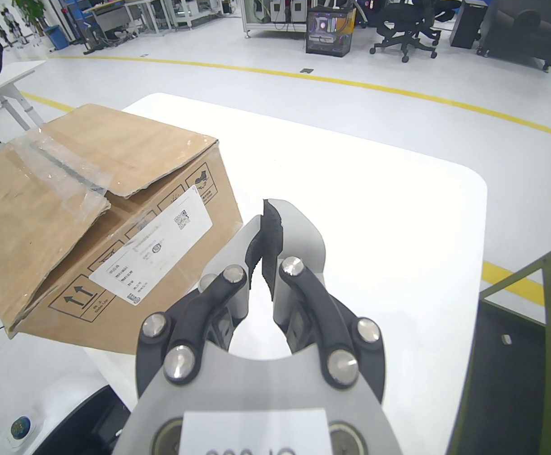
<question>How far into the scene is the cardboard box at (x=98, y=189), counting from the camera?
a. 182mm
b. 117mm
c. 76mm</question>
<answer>a.</answer>
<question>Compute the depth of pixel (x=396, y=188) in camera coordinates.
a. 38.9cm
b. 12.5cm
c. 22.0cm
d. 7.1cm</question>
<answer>a.</answer>
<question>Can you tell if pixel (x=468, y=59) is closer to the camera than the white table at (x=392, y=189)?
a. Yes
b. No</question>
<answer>b.</answer>
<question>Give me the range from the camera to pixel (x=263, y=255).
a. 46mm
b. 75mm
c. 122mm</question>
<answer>c.</answer>
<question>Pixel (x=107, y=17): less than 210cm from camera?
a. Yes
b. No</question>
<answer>b.</answer>
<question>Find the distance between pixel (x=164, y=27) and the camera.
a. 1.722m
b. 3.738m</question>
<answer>b.</answer>
